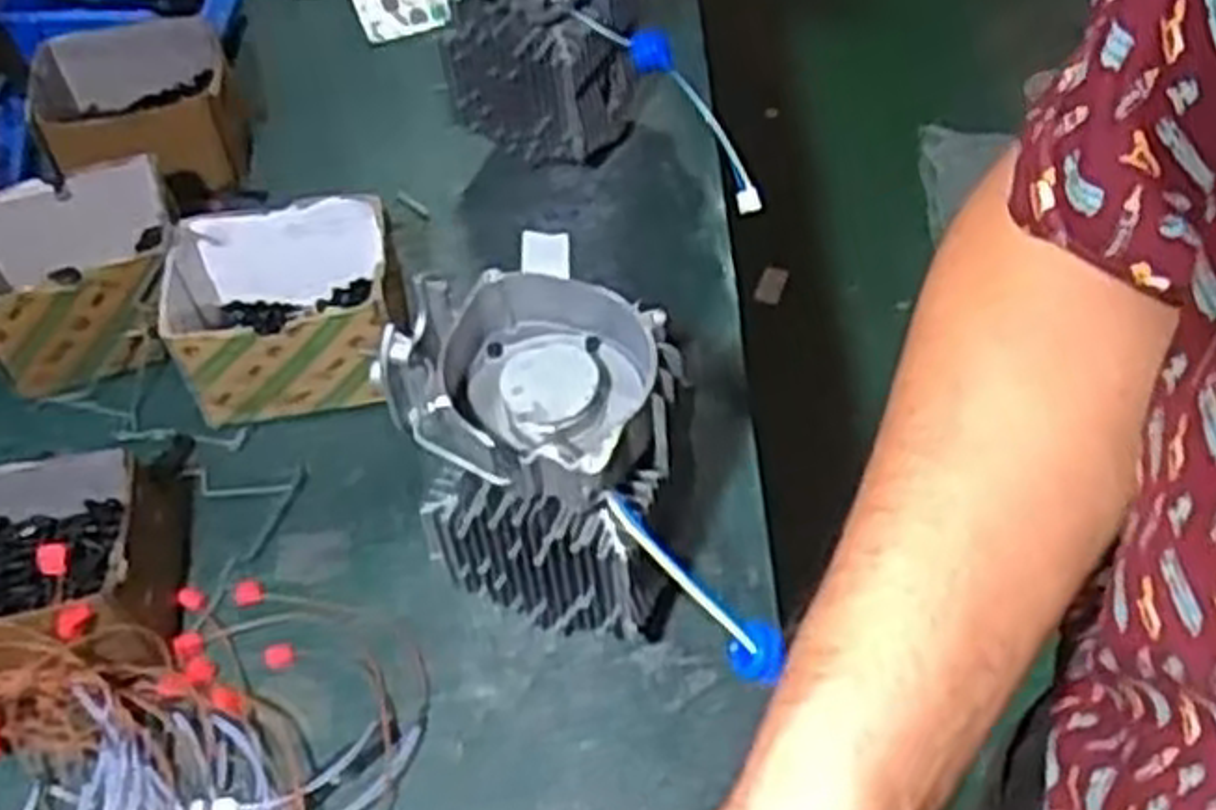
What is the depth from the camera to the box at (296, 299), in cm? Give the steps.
Opposite edges: (157, 313), (405, 313)
True span across the view ≈ 16.9 cm
Apparent span = 405 − 157 = 248 px
Focal length ≈ 1290 px
Distance = focal length × true span ÷ apparent span = 1290 × 16.9 ÷ 248 = 87.9 cm
